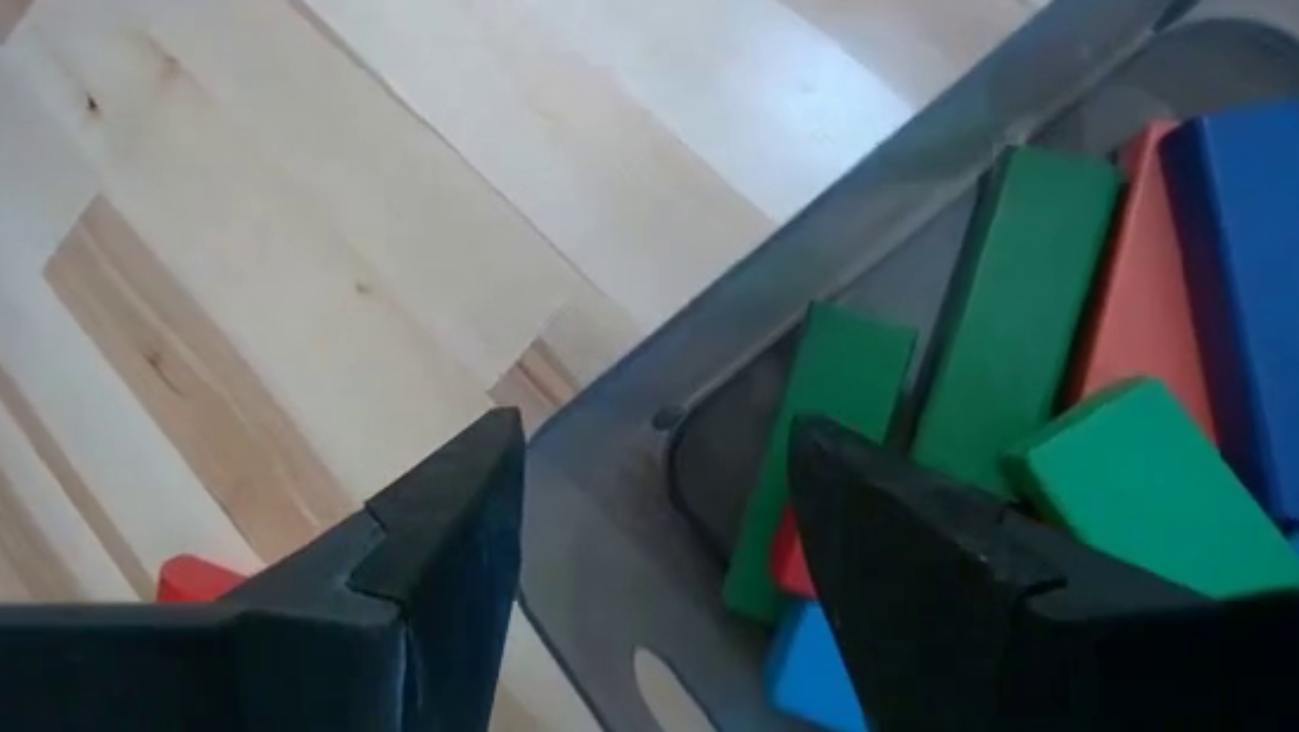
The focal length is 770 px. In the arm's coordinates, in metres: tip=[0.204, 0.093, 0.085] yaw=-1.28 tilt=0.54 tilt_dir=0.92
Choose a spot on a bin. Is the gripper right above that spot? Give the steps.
Bin: pixel (1188, 32)
Spot straight below the gripper: (747, 409)
Offset right in the picture ≈ 0.099 m
Offset up in the picture ≈ 0.085 m
Picture right, in the arm's axes = (cos(yaw), sin(yaw)) = (cos(-1.28), sin(-1.28)) = (0.287, -0.958)
Picture up, in the arm's axes = (-sin(yaw), cos(yaw)) = (0.958, 0.287)
Move = offset right × picture right + offset up × picture up = 0.099 × (0.287, -0.958) + 0.085 × (0.958, 0.287) = (0.110, -0.070) m
Goal = tip + move = (0.204, 0.093) + (0.110, -0.070) = (0.314, 0.023) m
Length of the move = √(0.110² + (-0.070)²) = 0.130 m
Lined up (within 0.02 m)? 0.130 ≥ 0.02, so no
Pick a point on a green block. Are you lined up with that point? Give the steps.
Green block: pixel (1041, 224)
Spot straight below the gripper: (747, 409)
Offset right in the picture ≈ 0.064 m
Offset up in the picture ≈ 0.040 m
Picture right, in the arm's axes = (cos(yaw), sin(yaw)) = (cos(-1.28), sin(-1.28)) = (0.287, -0.958)
Picture up, in the arm's axes = (-sin(yaw), cos(yaw)) = (0.958, 0.287)
Move = offset right × picture right + offset up × picture up = 0.064 × (0.287, -0.958) + 0.040 × (0.958, 0.287) = (0.057, -0.050) m
Goal = tip + move = (0.204, 0.093) + (0.057, -0.050) = (0.261, 0.043) m
Length of the move = √(0.057² + (-0.050)²) = 0.076 m
Lined up (within 0.02 m)? 0.076 ≥ 0.02, so no
